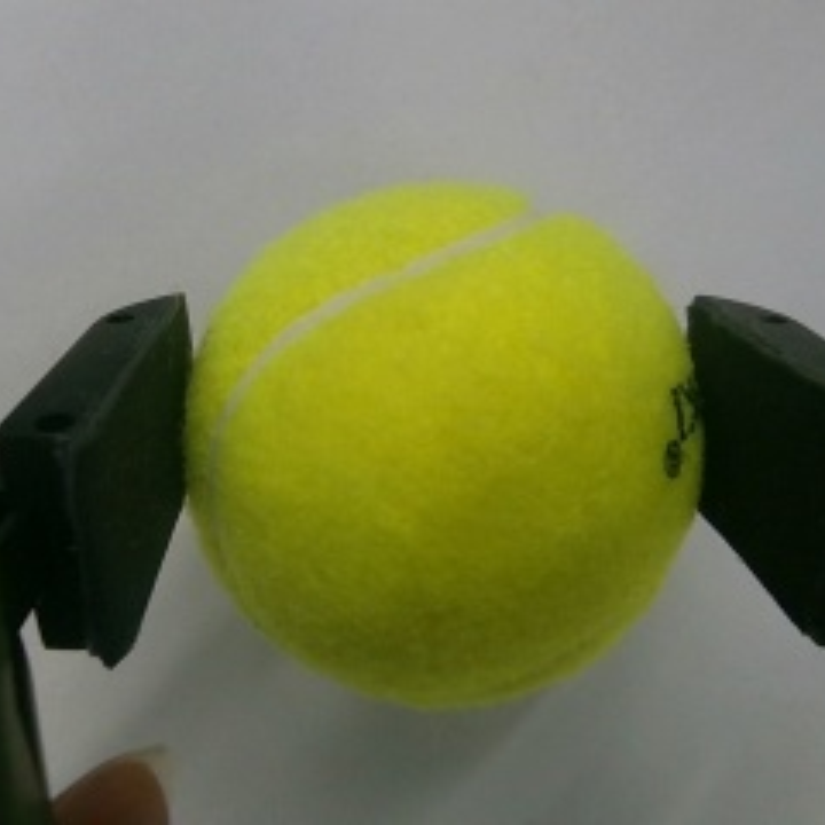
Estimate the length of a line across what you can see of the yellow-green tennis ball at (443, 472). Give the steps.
Real size ≈ 5.8 cm
Edges: (443, 183), (443, 706)
Apparent size = 706 − 183 = 523 px
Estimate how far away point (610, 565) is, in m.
0.075
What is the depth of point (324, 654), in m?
0.081
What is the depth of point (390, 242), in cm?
7.6
